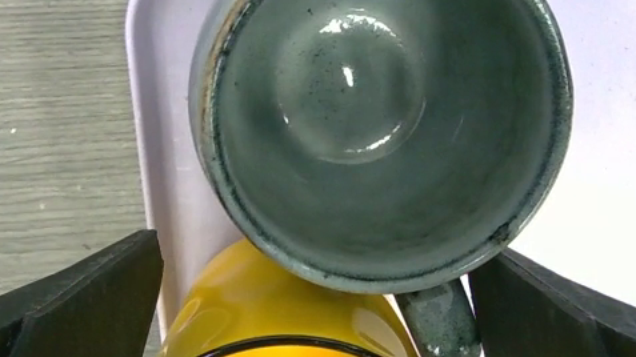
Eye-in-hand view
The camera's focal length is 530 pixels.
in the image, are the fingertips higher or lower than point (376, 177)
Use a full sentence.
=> The fingertips are lower in the image.
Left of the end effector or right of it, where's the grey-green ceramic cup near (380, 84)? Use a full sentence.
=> Horizontally, the grey-green ceramic cup near (380, 84) is offset from the gripper to the right.
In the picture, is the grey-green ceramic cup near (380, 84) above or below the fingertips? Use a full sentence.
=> The grey-green ceramic cup near (380, 84) appears above the fingertips in the picture.
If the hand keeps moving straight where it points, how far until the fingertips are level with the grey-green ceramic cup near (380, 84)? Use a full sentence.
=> The grey-green ceramic cup near (380, 84) lies ahead of the gripper tips, along the gripper axis, by 0.043m.
